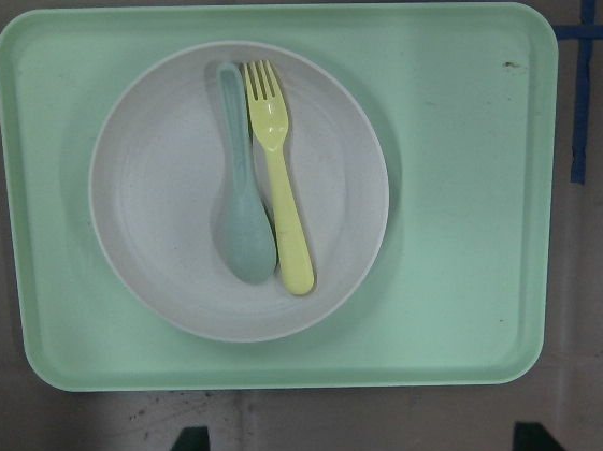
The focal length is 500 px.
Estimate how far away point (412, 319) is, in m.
0.372
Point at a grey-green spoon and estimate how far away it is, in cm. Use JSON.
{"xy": [248, 238], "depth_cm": 35.5}
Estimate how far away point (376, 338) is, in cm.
37.4
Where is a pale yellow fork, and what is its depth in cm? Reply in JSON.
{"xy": [266, 102], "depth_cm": 33.5}
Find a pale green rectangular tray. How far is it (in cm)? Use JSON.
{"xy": [451, 81], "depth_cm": 34.7}
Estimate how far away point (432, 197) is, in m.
0.359
